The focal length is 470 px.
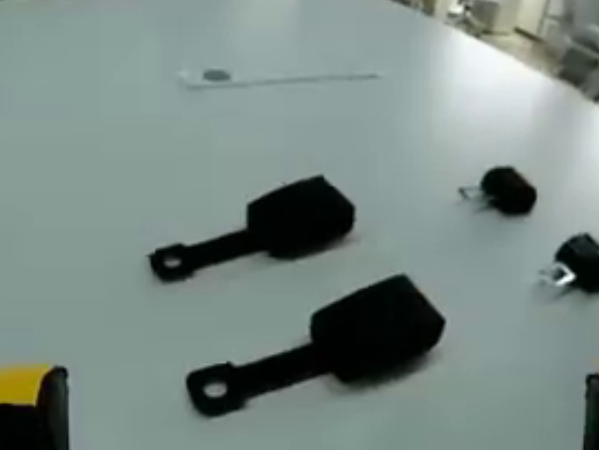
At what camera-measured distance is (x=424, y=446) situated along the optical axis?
24.6cm

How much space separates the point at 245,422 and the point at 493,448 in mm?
147

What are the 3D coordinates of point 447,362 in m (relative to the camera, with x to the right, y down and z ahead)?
(0.096, 0.094, 0.295)

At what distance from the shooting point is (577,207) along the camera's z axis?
0.463 m

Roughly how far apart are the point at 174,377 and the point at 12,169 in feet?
0.871

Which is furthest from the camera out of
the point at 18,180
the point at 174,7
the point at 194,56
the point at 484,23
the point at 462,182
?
the point at 484,23

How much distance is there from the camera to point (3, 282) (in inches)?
11.23

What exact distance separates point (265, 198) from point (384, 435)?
197 mm

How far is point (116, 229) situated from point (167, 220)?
0.042m

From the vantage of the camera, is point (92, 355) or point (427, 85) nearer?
point (92, 355)

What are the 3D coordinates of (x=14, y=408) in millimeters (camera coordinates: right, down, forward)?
(-58, 40, 79)

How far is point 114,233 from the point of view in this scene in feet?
1.132

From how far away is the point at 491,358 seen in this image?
0.299m

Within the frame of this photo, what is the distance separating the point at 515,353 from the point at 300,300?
0.520ft

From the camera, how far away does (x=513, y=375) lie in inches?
11.33

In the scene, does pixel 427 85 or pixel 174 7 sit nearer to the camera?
pixel 427 85

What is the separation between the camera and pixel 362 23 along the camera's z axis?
0.923m

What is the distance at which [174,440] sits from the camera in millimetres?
232

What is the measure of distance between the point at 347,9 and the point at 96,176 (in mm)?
811

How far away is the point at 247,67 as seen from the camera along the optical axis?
2.069 feet

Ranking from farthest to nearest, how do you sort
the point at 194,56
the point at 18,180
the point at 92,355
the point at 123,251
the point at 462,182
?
the point at 194,56
the point at 462,182
the point at 18,180
the point at 123,251
the point at 92,355

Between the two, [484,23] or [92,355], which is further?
[484,23]

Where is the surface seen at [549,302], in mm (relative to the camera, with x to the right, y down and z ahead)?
(202, 70, 345)
